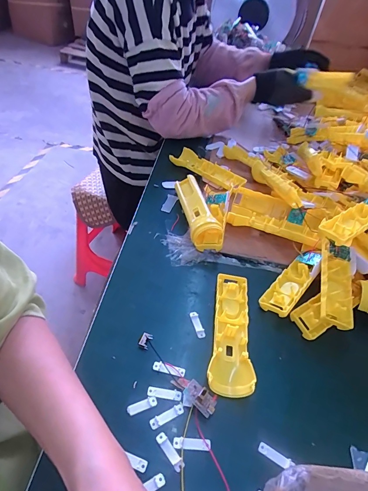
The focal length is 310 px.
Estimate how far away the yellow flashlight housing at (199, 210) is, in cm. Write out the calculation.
Edge pixels: (177, 181), (217, 251)
Physical size ≈ 13.7 cm
Size in pixels = √((217 − 177)² + (251 − 181)²) = 81 px
Depth = focal length × physical size ÷ size in pixels = 310 × 13.7 ÷ 81 = 52.4 cm
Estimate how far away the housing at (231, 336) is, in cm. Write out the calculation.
Edge pixels: (231, 275), (231, 398)
Physical size ≈ 15.5 cm
Size in pixels = 398 − 275 = 123 px
Depth = focal length × physical size ÷ size in pixels = 310 × 15.5 ÷ 123 = 39.1 cm
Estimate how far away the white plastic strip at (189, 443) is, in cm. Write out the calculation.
Edge pixels: (172, 442), (210, 446)
Physical size ≈ 3.8 cm
Size in pixels = √((210 − 172)² + (446 − 442)²) = 38 px
Depth = focal length × physical size ÷ size in pixels = 310 × 3.8 ÷ 38 = 31.0 cm
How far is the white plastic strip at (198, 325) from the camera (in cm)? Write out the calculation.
Edge pixels: (192, 311), (202, 338)
Physical size ≈ 3.7 cm
Size in pixels = √((202 − 192)² + (338 − 311)²) = 29 px
Depth = focal length × physical size ÷ size in pixels = 310 × 3.7 ÷ 29 = 39.6 cm
